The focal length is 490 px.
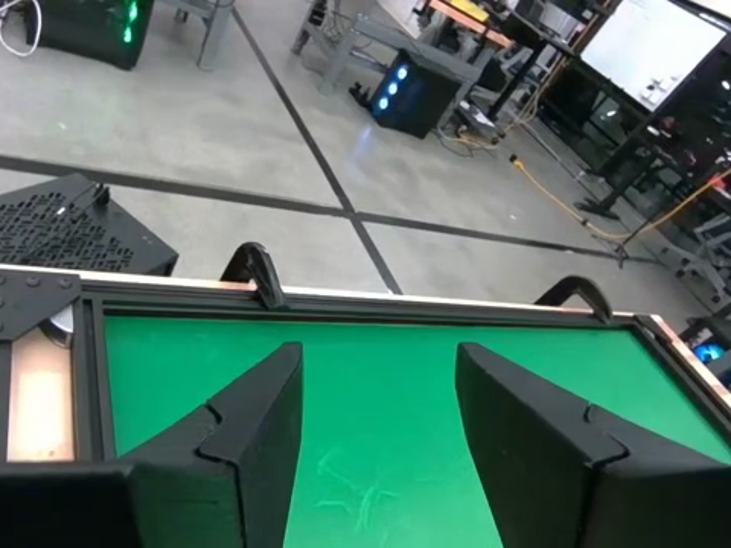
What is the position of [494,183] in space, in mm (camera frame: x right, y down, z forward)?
(941, -667, 3706)

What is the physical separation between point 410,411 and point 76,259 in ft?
1.828

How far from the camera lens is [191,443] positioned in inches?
2.40

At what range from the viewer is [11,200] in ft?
2.360

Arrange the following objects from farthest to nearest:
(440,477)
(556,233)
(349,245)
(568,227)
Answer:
(568,227)
(556,233)
(349,245)
(440,477)

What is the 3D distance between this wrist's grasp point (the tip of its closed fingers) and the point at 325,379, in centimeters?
33.1

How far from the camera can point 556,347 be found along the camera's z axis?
68.8cm

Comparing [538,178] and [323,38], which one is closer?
[323,38]

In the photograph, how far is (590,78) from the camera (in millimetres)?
4905

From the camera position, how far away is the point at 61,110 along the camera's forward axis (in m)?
1.842

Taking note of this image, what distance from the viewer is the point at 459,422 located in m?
0.481

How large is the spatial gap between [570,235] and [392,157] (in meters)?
1.553

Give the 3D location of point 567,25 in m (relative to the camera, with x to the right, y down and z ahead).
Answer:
(1.454, -1.802, 3.654)

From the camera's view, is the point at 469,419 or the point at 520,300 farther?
the point at 520,300

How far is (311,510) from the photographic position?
340 mm

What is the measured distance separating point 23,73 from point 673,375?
2365 mm

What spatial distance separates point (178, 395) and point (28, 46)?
94.36 inches

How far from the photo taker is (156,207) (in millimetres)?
1730

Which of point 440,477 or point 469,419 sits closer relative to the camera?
point 469,419

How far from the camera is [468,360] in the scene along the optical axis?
9.9 cm

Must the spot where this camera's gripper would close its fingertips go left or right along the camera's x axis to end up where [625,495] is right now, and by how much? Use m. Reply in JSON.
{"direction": "right", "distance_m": 0.025}

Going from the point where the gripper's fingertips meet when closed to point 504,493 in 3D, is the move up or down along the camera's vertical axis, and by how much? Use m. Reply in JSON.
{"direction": "down", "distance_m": 0.017}

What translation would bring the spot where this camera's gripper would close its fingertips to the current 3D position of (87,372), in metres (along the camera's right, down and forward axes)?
(-0.185, 0.044, 0.199)

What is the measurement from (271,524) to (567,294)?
83.7 centimetres

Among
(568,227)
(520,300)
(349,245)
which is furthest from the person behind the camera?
(568,227)

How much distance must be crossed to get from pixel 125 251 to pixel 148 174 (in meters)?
1.205

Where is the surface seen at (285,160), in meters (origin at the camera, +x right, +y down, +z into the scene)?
(-0.398, -0.559, 2.420)
